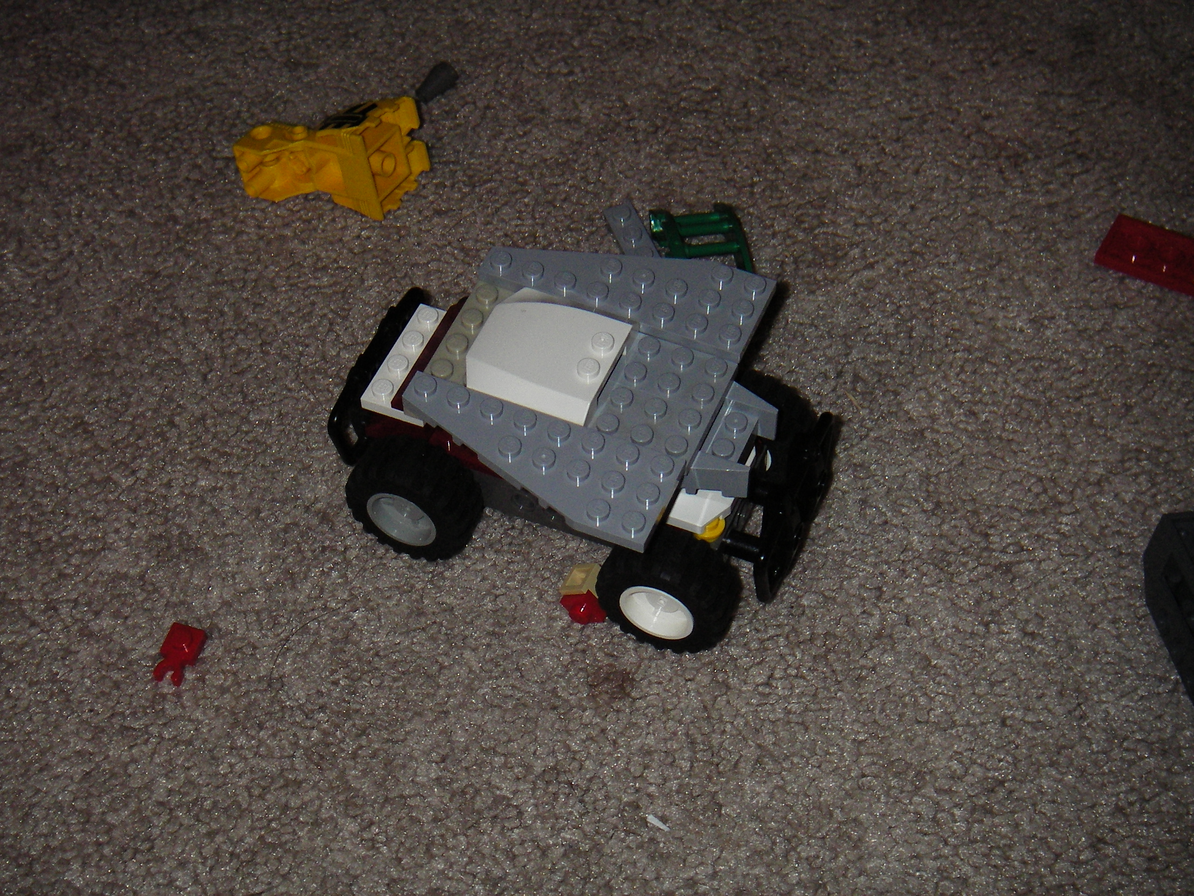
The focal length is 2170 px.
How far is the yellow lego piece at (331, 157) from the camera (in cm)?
57.4
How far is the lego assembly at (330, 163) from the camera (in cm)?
57.4
